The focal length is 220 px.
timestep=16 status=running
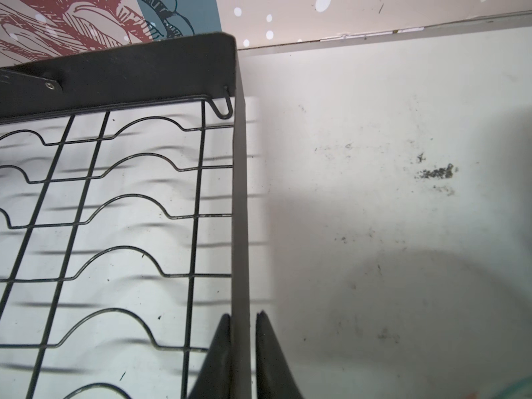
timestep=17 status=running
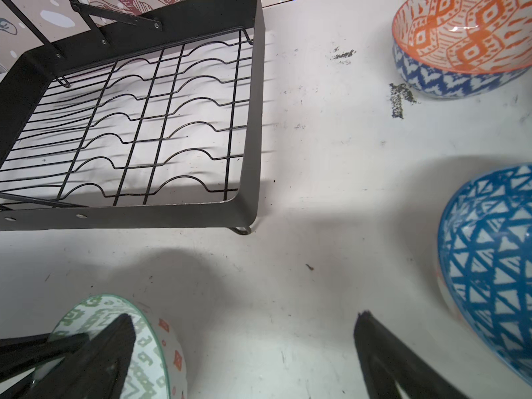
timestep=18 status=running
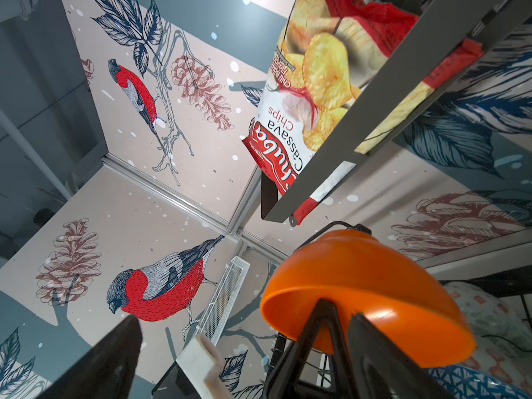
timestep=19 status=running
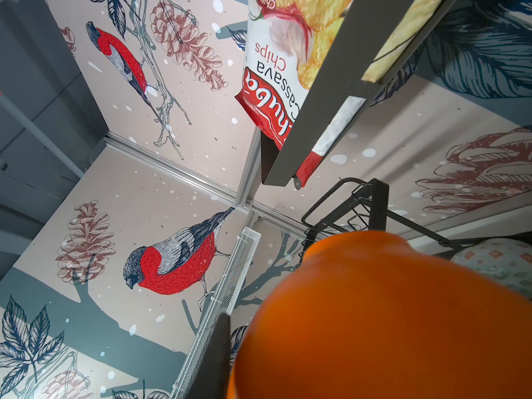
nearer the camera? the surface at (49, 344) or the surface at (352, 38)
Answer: the surface at (352, 38)
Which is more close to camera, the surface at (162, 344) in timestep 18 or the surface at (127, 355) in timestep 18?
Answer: the surface at (127, 355) in timestep 18
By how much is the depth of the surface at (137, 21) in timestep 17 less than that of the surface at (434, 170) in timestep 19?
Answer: 15 centimetres
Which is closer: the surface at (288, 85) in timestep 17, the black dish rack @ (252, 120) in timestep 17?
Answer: the black dish rack @ (252, 120) in timestep 17
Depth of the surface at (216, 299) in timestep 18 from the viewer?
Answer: 68 centimetres
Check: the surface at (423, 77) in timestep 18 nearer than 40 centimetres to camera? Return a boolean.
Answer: true
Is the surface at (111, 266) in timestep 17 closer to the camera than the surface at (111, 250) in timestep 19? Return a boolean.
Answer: true
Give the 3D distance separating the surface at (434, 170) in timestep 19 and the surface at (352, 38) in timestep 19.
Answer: 38 centimetres
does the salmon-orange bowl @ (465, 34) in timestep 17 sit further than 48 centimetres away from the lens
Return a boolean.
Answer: false
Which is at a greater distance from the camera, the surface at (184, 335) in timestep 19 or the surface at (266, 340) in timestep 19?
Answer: the surface at (184, 335) in timestep 19
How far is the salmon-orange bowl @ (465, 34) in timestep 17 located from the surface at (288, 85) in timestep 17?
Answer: 18 centimetres
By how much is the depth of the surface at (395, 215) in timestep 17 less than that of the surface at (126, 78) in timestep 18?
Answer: 30 centimetres
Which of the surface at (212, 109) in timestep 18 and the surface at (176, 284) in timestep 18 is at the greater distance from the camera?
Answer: the surface at (176, 284) in timestep 18
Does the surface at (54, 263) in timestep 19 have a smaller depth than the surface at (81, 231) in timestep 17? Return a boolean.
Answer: false
